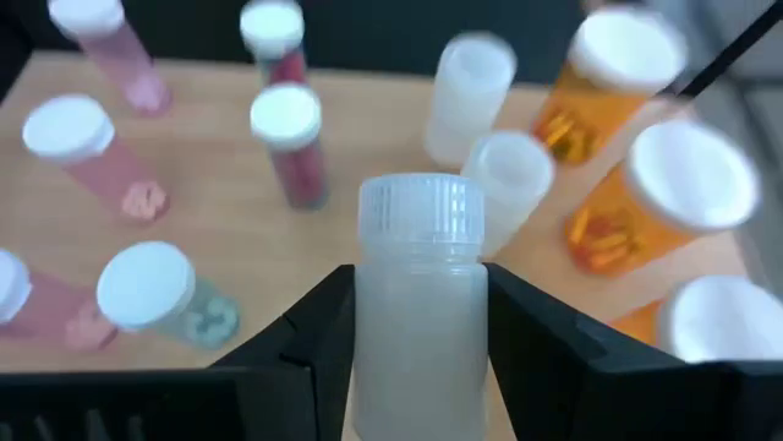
Suppose I rotate this shot 90° clockwise to make it portrait. Will the white bottle at column 509, row 165 sit higher or lower in the frame than the white ribbed plastic cap at column 148, row 276? Lower
If the image is covered over from the bottom upward, is the white bottle at column 509, row 165 hidden before the white ribbed plastic cap at column 148, row 276? No
Would panning the wrist camera slightly right bring the white bottle at column 509, row 165 nearer the image centre? Yes
To carry something from the white ribbed plastic cap at column 148, row 276 over to the frosted translucent plastic bottle at column 420, row 357, which direction in the camera image does the arm travel, right or left? Right
